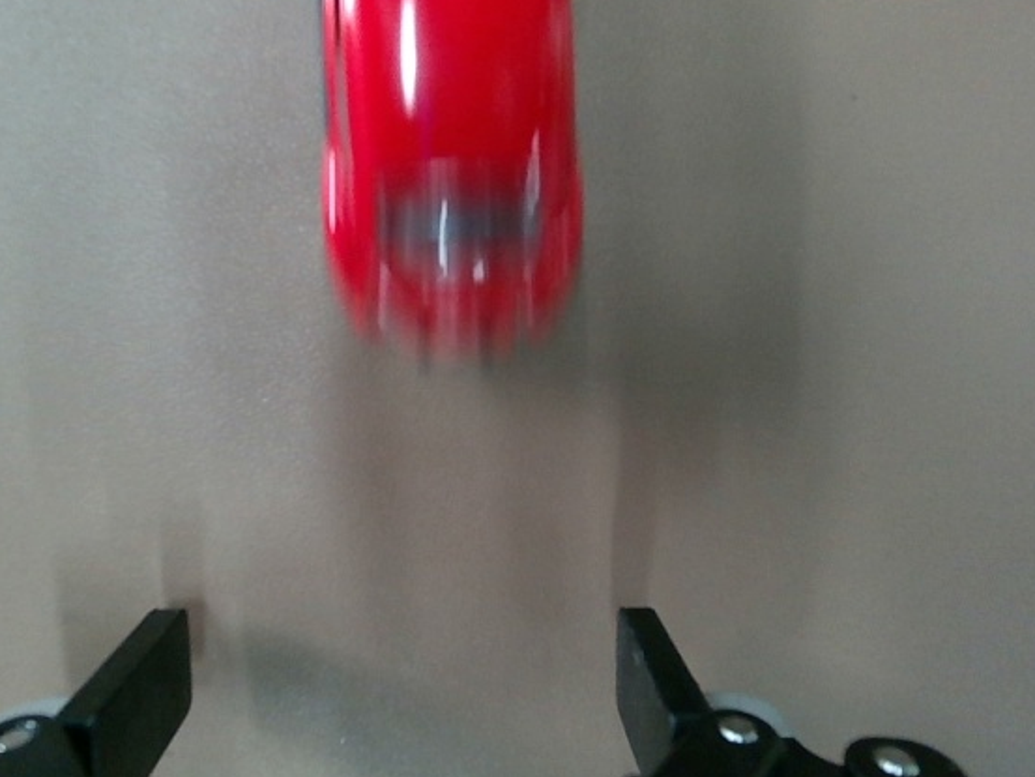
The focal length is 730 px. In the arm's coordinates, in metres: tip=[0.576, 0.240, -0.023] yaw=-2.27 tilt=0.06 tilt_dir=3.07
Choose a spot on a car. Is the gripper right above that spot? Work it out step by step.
Car: at (451, 180)
Going straight down, the gripper lands at: (405, 621)
Offset right in the image ≈ 0.011 m
Offset up in the image ≈ 0.094 m
Image right, in the arm's axes = (cos(yaw), sin(yaw)) = (cos(-2.27), sin(-2.27)) = (-0.644, -0.765)
Image up, in the arm's axes = (-sin(yaw), cos(yaw)) = (0.765, -0.644)
Move = offset right × image right + offset up × image up = 0.011 × (-0.644, -0.765) + 0.094 × (0.765, -0.644) = (0.065, -0.069) m
Goal = tip + move = (0.576, 0.240) + (0.065, -0.069) = (0.641, 0.171) m
Distance to move = √(0.065² + (-0.069)²) = 0.095 m
Lined up (within 0.02 m)? 0.095 ≥ 0.02, so no
